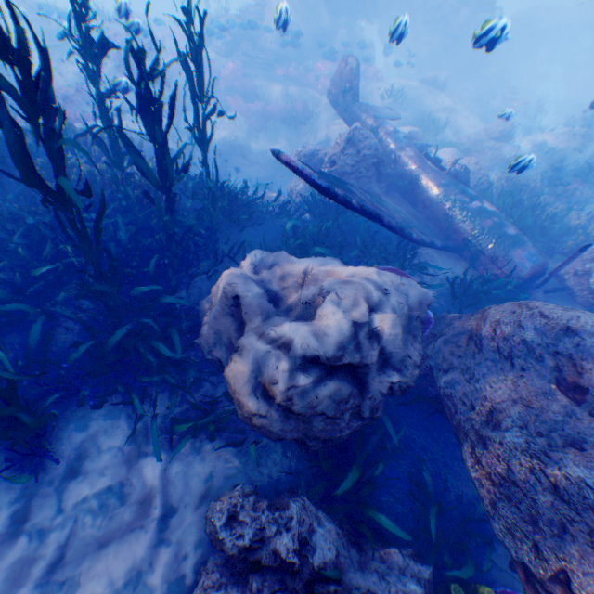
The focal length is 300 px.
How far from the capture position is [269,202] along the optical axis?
8.06m

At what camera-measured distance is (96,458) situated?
4109 millimetres

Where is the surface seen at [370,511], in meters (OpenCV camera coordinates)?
(0.87, 2.55, 3.52)

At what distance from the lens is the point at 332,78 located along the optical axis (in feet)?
40.3

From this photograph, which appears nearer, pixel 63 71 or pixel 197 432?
pixel 197 432

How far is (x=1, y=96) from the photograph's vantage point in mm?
2703

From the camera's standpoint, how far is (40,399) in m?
3.91

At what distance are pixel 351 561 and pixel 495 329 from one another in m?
3.59

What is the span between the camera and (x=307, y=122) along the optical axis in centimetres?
1823

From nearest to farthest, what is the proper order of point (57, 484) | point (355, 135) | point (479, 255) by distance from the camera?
point (57, 484) → point (479, 255) → point (355, 135)

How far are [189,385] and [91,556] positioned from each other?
2.24m

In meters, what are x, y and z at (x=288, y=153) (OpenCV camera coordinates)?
(-0.50, -8.11, 16.80)

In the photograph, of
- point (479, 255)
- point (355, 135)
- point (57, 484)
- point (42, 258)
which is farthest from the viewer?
point (355, 135)

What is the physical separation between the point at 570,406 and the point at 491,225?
18.4ft

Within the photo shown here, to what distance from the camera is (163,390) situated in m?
4.84

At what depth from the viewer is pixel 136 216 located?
6516 mm

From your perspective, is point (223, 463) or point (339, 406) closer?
point (339, 406)

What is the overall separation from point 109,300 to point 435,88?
24824mm

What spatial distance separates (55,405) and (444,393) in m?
5.58

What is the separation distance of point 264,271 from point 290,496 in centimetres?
316

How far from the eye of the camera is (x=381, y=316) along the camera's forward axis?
3492 mm

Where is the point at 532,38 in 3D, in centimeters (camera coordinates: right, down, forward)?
(2331, -2561, 2942)

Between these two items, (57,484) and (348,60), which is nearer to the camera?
(57,484)
